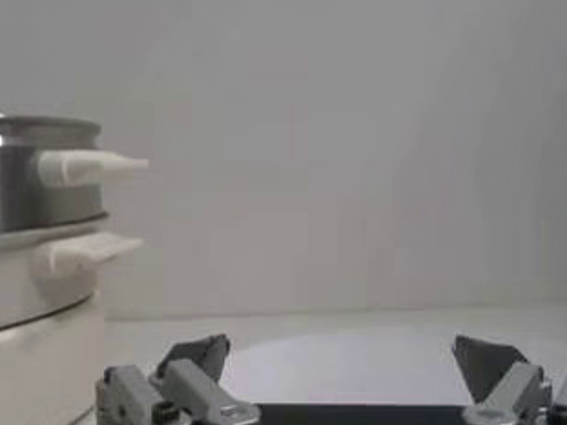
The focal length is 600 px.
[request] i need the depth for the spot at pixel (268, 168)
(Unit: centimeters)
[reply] 72.1 cm
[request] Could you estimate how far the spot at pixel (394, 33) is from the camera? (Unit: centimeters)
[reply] 68.9 cm
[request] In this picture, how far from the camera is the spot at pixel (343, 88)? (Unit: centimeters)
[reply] 70.2 cm
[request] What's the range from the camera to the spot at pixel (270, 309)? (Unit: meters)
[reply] 0.737 m
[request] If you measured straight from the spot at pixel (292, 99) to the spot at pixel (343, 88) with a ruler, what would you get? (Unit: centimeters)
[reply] 6.2 cm
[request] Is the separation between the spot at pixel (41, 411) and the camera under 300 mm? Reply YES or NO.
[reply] NO
